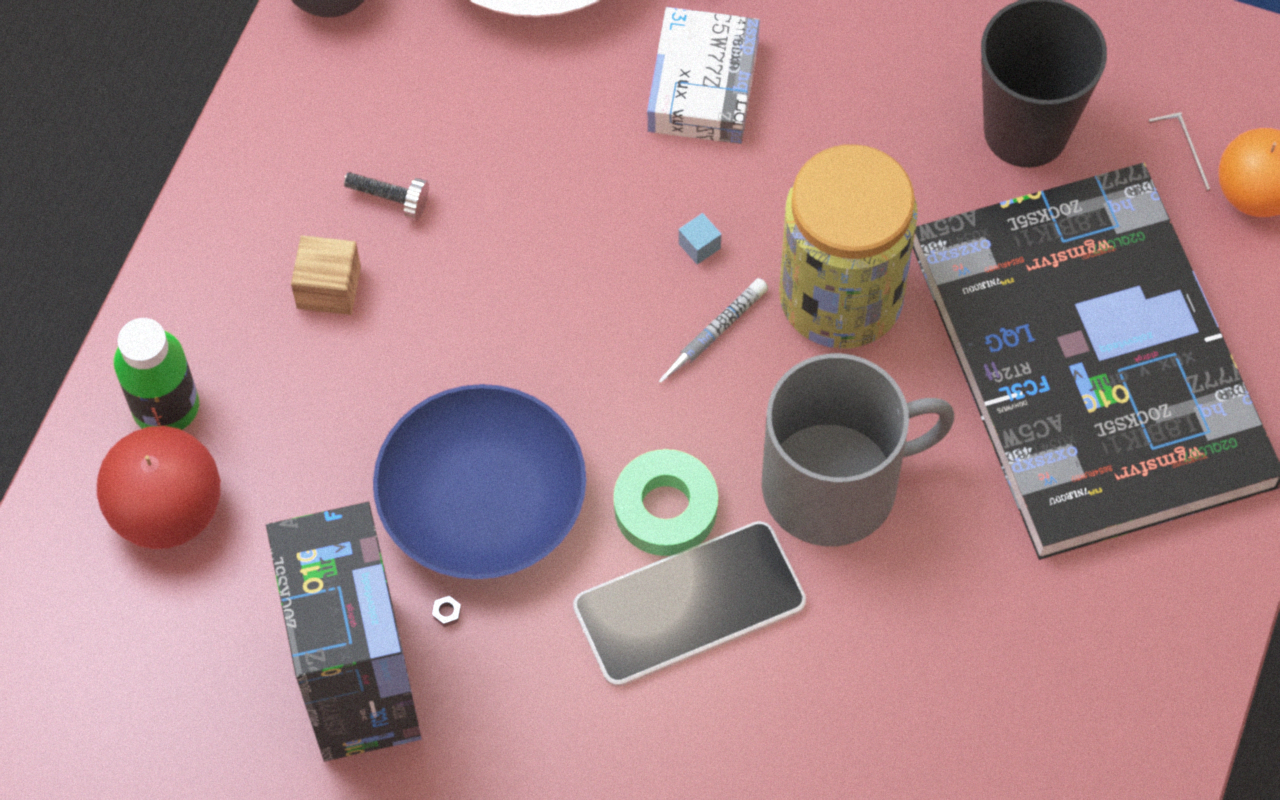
Q: the camera and the cup at (1038, 68) less than 4.3 m apart?
A: Yes.
Q: the box at (703, 75) further than 4.2 m from cam
A: No.
Q: For this image, determine the depth of the bolt at (393, 192). (Unit: meters)
A: That's 1.97 m.
